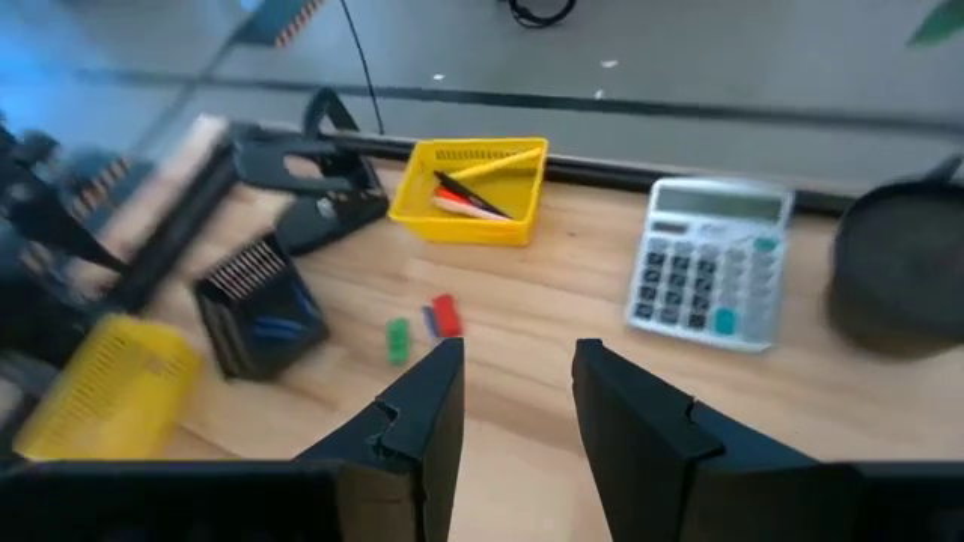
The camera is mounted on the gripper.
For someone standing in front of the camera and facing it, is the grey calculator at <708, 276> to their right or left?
left
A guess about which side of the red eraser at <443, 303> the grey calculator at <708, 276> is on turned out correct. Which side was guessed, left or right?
right
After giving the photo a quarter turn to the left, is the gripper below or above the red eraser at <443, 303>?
above
